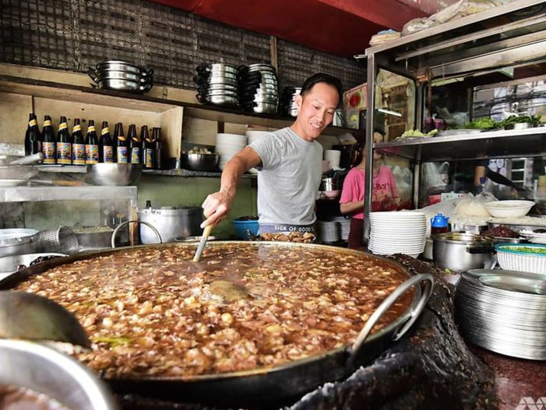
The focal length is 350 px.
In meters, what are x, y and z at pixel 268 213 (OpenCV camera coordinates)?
(-0.05, 0.07, 3.04)

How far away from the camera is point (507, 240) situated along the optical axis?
2.56 m

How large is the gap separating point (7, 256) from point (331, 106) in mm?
2470

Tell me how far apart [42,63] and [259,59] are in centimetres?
263

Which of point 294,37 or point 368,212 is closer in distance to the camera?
point 368,212

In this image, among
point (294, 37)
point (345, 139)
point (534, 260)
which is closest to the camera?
point (534, 260)

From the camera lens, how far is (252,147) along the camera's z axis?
277 centimetres

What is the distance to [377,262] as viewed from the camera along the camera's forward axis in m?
1.81

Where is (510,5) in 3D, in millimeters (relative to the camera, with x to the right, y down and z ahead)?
(1657, -1398, 2606)

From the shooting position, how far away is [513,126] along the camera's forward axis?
9.27 ft

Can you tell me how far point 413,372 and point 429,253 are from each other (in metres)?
2.07

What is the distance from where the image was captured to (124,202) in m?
3.16

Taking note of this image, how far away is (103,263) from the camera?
1741 mm

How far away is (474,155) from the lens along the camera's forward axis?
3915mm

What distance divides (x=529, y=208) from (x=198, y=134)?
3555mm

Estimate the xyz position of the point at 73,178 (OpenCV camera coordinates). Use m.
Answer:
(-1.90, -0.25, 3.26)

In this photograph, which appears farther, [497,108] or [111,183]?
[497,108]

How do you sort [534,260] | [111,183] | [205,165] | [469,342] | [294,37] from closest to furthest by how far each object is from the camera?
[469,342] < [534,260] < [111,183] < [205,165] < [294,37]

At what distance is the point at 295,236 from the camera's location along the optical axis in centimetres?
264

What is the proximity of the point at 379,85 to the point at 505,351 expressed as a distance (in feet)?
8.66

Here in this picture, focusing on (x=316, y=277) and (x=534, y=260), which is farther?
(x=534, y=260)

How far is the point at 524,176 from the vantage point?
3.79 metres

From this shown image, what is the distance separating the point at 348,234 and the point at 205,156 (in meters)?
1.98
